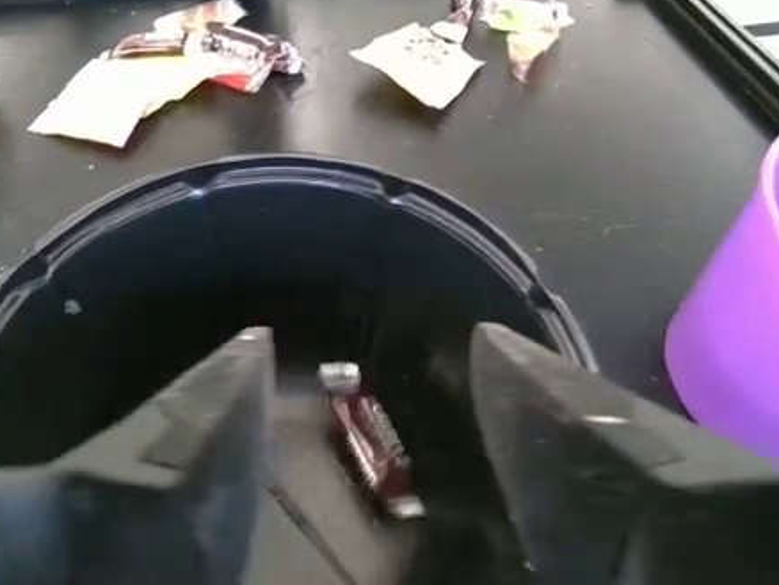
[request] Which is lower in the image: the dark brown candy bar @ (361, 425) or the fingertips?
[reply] The dark brown candy bar @ (361, 425)
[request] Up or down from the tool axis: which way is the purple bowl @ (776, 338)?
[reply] Down
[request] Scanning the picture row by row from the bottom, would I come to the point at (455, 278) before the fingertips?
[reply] No
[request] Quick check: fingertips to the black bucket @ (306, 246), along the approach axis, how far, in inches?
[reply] Approx. 5.1 in
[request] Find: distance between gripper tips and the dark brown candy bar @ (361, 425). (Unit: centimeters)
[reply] Approx. 17.0 cm
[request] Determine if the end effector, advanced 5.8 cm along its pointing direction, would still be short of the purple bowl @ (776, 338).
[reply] Yes
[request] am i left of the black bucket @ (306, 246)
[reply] No
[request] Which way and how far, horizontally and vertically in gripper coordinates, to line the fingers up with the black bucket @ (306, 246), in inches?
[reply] 0.6 in to the left, 0.9 in down
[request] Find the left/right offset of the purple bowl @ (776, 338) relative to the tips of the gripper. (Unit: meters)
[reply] 0.168 m to the right
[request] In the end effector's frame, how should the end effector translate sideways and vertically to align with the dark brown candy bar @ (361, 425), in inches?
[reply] 0.4 in to the right, 4.3 in down
